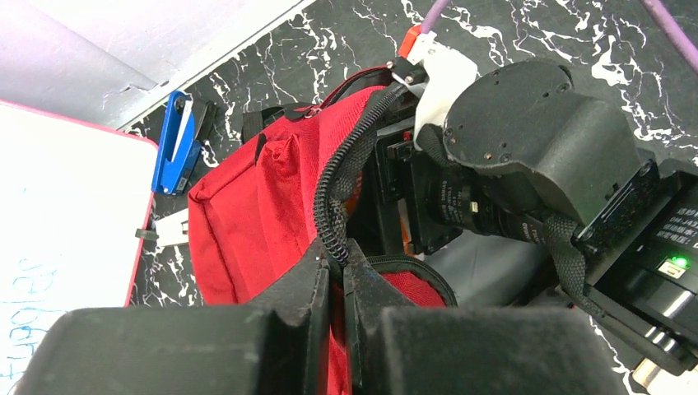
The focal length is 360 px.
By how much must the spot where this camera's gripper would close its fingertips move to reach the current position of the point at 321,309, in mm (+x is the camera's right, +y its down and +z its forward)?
(-2, 6, -73)

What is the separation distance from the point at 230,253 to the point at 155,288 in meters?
0.185

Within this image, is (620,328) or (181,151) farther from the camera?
(181,151)

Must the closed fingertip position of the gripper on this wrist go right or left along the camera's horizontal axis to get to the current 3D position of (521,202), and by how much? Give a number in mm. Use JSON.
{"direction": "right", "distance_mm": 88}

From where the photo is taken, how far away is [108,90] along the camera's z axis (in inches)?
20.87

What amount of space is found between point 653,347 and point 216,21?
22.10 inches

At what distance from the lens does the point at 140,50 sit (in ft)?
1.606

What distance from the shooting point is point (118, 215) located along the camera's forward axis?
1.606 feet

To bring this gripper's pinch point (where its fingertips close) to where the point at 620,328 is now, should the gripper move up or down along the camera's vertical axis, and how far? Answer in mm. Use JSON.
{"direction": "down", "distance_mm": 39}

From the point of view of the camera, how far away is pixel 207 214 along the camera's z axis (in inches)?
17.04

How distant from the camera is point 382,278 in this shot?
0.096 meters

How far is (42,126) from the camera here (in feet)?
1.437

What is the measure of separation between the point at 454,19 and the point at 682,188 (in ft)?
1.162

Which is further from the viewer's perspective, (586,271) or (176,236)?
(176,236)

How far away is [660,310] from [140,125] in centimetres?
64.6

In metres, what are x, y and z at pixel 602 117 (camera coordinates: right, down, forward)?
(0.094, -0.030, 0.127)

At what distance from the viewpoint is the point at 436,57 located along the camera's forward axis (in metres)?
0.241

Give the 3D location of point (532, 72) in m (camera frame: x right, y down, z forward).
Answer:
(0.081, -0.055, 0.151)

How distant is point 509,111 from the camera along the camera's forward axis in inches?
5.95

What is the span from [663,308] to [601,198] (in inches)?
1.91

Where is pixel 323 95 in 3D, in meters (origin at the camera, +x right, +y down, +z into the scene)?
(-0.026, -0.143, 0.480)

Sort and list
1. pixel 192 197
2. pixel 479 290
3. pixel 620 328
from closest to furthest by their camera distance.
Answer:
pixel 620 328, pixel 479 290, pixel 192 197

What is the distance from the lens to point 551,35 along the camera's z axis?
40.4 centimetres

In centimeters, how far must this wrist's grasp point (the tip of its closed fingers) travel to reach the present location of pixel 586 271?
12.2

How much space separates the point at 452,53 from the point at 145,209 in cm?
45.9

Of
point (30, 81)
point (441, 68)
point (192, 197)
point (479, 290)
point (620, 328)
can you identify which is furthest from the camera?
point (30, 81)

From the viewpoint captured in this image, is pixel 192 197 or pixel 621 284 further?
pixel 192 197
